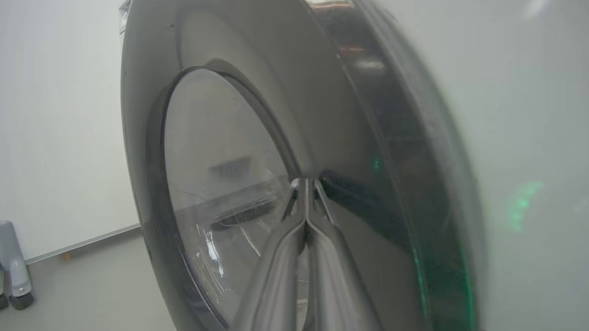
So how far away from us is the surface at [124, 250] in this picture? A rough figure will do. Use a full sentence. The camera's distance to the surface at [124, 250] comes out to 95 cm.
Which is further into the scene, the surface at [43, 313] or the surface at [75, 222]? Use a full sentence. Between the surface at [43, 313] and the surface at [75, 222], the one lying at greater depth is the surface at [75, 222].
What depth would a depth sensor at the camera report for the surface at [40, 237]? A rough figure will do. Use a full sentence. The surface at [40, 237] lies at roughly 82 cm from the camera.
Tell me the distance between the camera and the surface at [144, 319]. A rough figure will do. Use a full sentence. The surface at [144, 319] is at a depth of 64 cm.
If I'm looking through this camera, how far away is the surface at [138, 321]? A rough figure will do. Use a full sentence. The estimated depth of the surface at [138, 321] from the camera is 63 cm.
